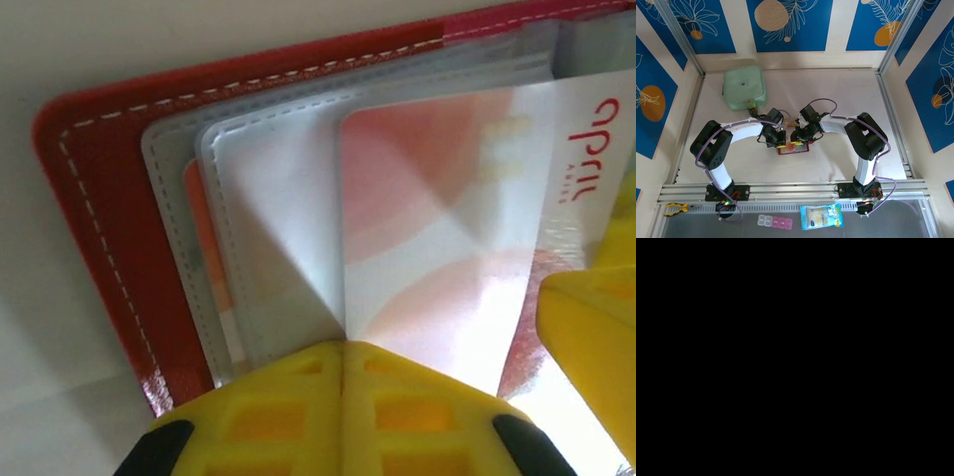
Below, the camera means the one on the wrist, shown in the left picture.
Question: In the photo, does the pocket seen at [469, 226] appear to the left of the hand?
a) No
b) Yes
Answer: a)

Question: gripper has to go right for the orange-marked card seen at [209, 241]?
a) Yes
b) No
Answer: b)

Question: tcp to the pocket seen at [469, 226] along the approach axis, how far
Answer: 0.005 m

